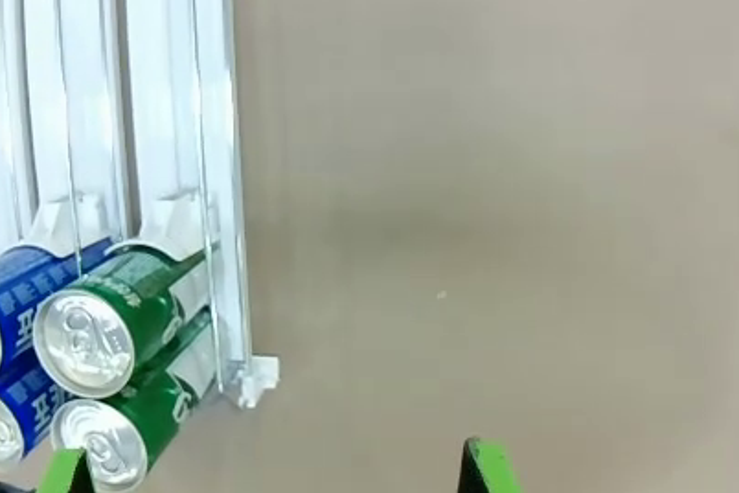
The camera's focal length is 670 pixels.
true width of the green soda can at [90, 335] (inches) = 1.9
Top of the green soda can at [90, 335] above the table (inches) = 5.7
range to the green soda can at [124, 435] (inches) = 11.5
